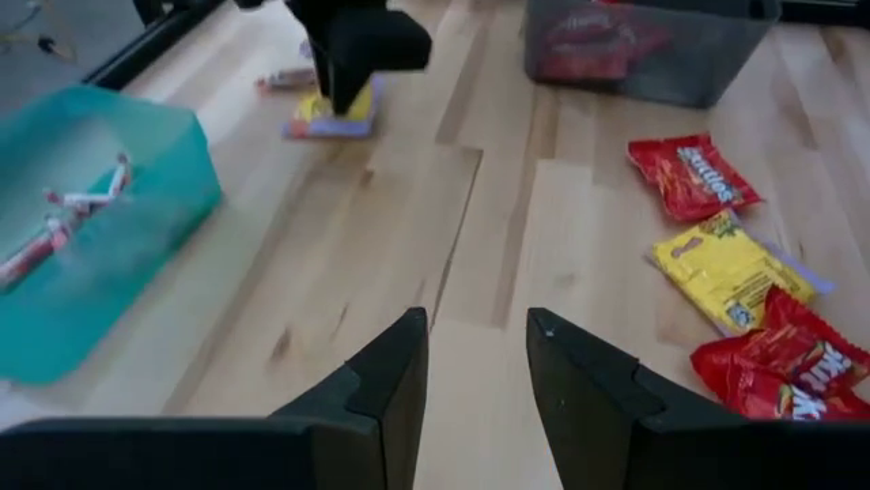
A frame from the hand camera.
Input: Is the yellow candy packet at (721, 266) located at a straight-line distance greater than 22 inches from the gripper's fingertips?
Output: No.
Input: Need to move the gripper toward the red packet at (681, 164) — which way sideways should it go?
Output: Right.
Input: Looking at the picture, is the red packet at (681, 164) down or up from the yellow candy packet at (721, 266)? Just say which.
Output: Up.
